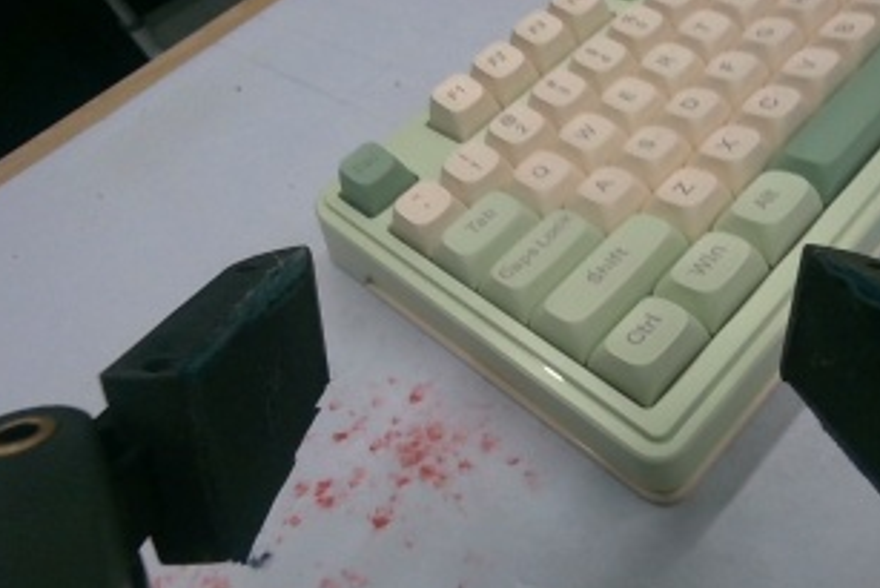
Relative to the keyboard at [692, 127], which way is the green space bar in the photo: right or left?

Right.

If the Ctrl key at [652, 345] stays put, which way does the green space bar go to reach it, right or left?

Left.

Where is the green space bar vertically in the frame compared to the Ctrl key, up or down?

Up.

Is the measured width of the Ctrl key below 40 mm? Return a boolean.

True

